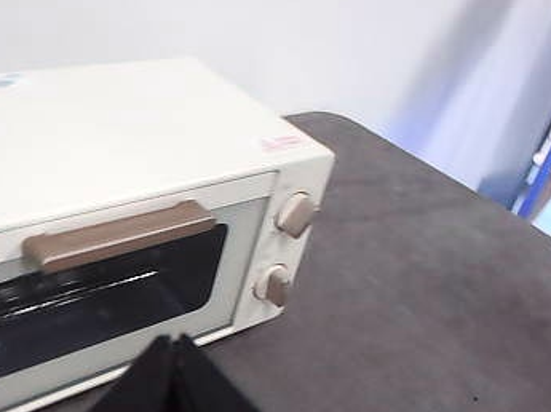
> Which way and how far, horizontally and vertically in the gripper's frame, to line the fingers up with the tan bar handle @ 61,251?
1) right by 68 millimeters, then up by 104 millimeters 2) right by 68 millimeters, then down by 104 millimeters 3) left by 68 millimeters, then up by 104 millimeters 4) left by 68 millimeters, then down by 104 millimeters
4
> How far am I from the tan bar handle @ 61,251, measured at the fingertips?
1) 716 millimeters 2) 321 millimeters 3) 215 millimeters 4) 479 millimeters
2
